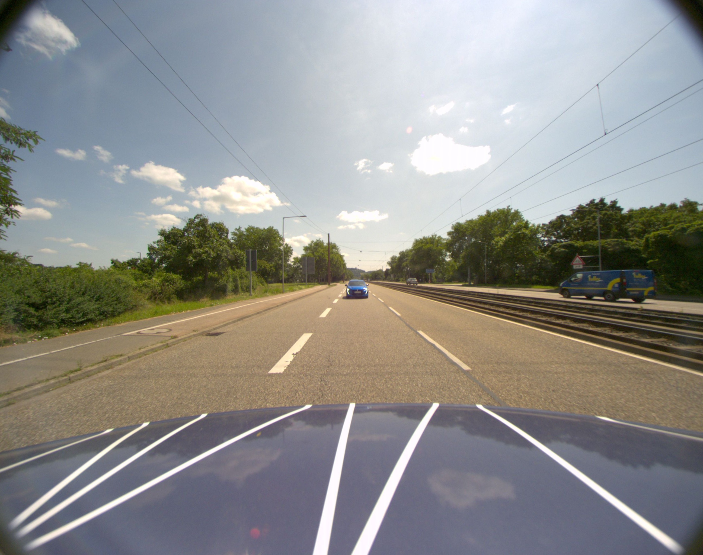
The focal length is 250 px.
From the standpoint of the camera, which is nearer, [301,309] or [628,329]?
[628,329]

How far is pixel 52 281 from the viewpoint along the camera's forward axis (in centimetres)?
741

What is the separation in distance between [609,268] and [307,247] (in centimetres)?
5804

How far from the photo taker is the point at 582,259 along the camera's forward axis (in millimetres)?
30498

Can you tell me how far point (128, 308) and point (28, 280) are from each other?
8.35 ft

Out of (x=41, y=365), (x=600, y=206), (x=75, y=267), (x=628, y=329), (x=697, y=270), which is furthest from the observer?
(x=75, y=267)

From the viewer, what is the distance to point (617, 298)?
1470 centimetres

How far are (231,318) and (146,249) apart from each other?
8013mm

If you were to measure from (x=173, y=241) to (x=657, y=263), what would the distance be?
3794cm

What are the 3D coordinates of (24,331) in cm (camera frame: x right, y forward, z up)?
(-890, 668, -138)

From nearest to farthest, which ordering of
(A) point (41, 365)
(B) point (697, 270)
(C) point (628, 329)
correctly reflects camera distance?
(A) point (41, 365) < (C) point (628, 329) < (B) point (697, 270)

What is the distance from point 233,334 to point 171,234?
1156 cm

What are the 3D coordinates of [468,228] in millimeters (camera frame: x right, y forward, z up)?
(28427, 60658, 12622)

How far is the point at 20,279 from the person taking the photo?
7.72 m

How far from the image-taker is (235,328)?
901 centimetres

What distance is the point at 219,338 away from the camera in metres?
7.51

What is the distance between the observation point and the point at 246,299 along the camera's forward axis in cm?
1793

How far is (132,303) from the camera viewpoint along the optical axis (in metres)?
9.49

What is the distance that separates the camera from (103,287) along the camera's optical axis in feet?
27.7

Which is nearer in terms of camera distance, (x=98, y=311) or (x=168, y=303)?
(x=98, y=311)

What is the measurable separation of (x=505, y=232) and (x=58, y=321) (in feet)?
188

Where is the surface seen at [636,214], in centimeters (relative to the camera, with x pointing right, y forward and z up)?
(3909, 3403, 909)

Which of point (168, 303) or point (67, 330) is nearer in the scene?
point (67, 330)
